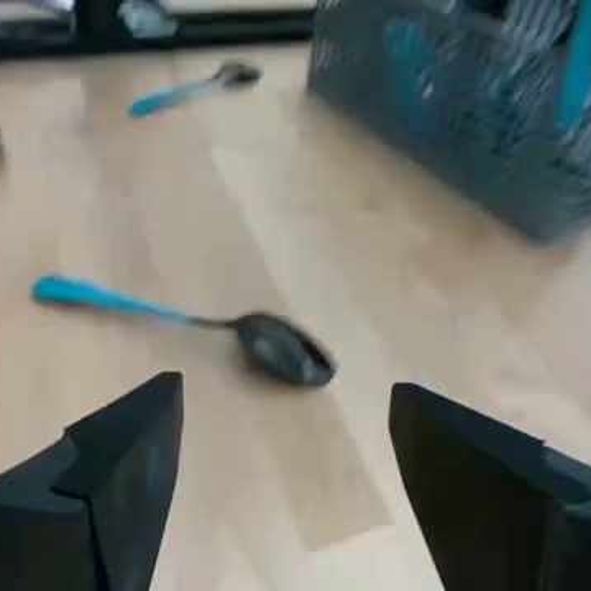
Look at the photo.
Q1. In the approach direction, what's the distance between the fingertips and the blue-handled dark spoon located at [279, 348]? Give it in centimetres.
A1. 18.6cm.

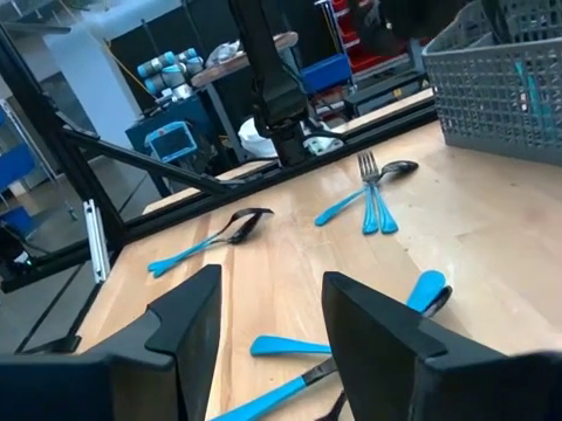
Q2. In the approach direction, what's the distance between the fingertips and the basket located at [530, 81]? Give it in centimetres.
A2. 29.4cm.

